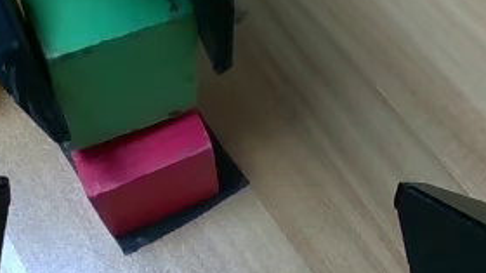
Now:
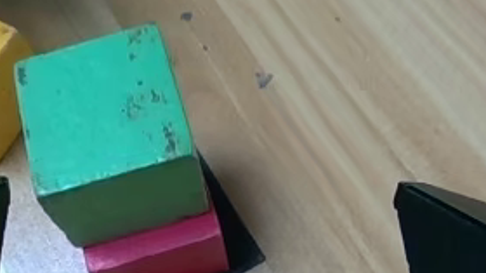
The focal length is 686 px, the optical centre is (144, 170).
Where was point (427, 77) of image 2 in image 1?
[396, 4]
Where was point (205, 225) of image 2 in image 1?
[192, 143]
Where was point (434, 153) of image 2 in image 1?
[406, 75]
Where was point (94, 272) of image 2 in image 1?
[86, 193]
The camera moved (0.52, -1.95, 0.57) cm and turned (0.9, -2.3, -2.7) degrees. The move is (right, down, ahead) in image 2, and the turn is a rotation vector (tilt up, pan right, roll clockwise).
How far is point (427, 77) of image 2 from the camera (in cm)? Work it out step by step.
Match in image 1: (396, 4)
Lens distortion: small
With the camera's turn undone = (396, 4) rotated by (-0.9, 2.3, 2.7) degrees = (434, 26)
Disparity in y = 26 - 77 = -51 px
Pixels from centre = 26 - 170 = -144 px
Depth = (focal length × move down - pixels from centre × move ahead) / disparity = (686 × (-1.95) - (-144) × 0.57) / (-51) = (-1337.7 - (-82.08)) / (-51) = -1255.62 / (-51) = 24.6 cm
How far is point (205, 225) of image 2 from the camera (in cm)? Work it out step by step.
Match in image 1: (192, 143)
Lens distortion: small
With the camera's turn undone = (192, 143) rotated by (-0.9, 2.3, 2.7) degrees = (221, 157)
Disparity in y = 157 - 225 = -68 px
Pixels from centre = 157 - 170 = -13 px
Depth = (focal length × move down - pixels from centre × move ahead) / disparity = (686 × (-1.95) - (-13) × 0.57) / (-68) = (-1337.7 - (-7.41)) / (-68) = -1330.29 / (-68) = 19.6 cm
